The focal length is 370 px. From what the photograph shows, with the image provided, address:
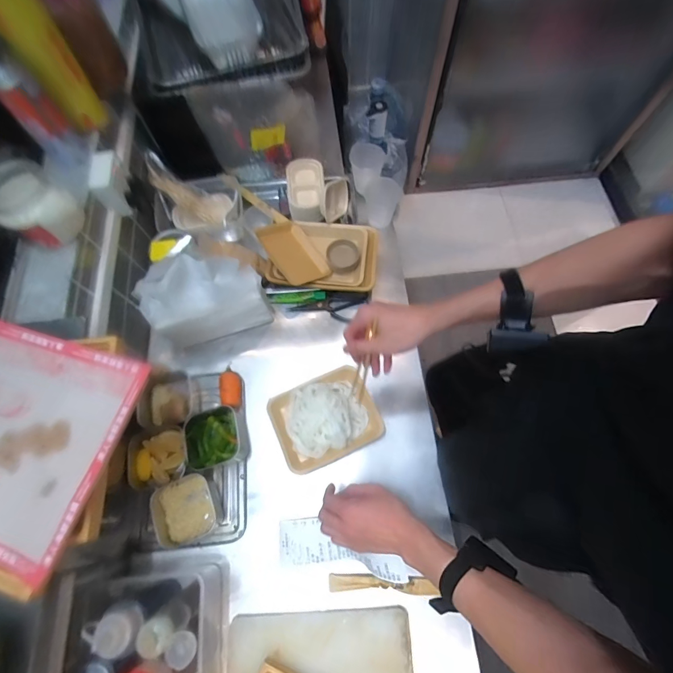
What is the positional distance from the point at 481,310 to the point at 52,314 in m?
0.666

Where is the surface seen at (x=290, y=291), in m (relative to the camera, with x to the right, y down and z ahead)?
(-0.107, -0.104, 0.868)

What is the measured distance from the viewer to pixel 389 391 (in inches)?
34.22

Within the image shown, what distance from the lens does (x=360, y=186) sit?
3.214ft

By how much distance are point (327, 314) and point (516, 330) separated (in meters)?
0.454

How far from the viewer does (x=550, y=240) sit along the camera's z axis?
181.4 centimetres

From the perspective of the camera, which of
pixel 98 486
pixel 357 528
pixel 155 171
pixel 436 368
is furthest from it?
pixel 436 368

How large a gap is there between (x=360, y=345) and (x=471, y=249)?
153.1 centimetres

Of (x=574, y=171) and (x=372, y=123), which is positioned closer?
(x=372, y=123)

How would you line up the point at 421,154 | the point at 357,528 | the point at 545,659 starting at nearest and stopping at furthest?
1. the point at 545,659
2. the point at 357,528
3. the point at 421,154

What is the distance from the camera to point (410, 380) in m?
0.872

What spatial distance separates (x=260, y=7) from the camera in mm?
841

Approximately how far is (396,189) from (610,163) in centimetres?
160.5

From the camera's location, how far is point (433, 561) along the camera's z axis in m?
0.489

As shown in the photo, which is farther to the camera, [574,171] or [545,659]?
[574,171]

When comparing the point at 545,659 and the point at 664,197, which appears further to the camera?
the point at 664,197

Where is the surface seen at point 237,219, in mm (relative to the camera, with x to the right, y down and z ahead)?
(-256, -305, 962)

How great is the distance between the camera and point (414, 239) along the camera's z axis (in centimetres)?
186.3

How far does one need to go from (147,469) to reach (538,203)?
2.064 meters

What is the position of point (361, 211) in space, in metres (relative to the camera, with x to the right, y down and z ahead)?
(0.068, -0.344, 1.021)

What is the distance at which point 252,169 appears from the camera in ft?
3.247

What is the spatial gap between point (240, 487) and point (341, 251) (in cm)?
54.5

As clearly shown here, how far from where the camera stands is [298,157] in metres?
0.990
